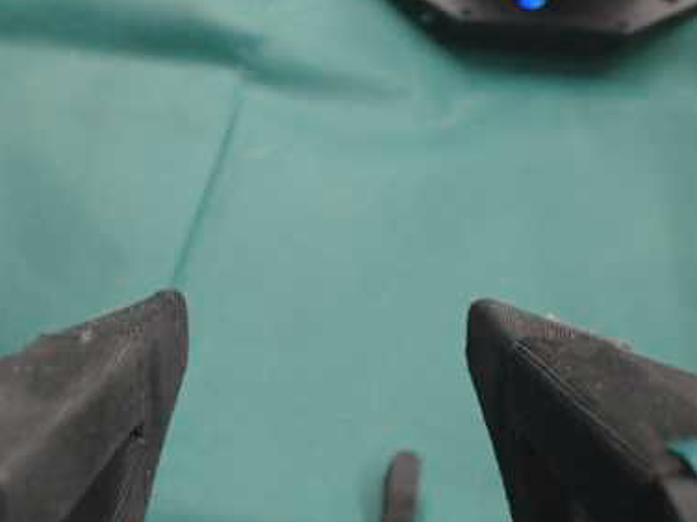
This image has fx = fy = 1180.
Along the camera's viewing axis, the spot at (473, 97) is 58.9 centimeters out.
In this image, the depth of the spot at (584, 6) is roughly 61.7 centimeters.
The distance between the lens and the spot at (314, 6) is 63.7 centimeters.
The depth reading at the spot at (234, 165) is 55.4 centimeters.
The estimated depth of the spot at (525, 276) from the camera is 50.5 centimeters.
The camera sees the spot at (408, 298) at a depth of 49.6 centimeters.
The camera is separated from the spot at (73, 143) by 56.4 centimeters.
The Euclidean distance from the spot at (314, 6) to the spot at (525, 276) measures 21.5 centimeters.
